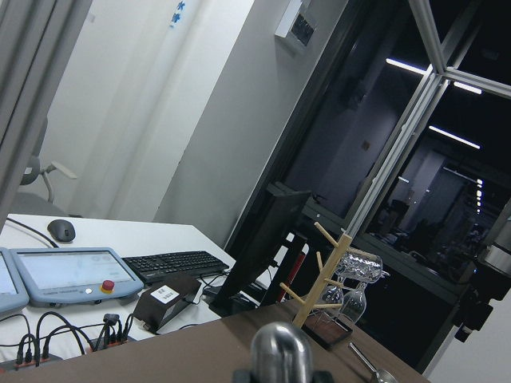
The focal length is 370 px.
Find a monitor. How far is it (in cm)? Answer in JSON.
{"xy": [279, 211], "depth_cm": 103.1}
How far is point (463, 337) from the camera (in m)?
0.727
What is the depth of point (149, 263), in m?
1.213
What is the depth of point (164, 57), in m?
2.435
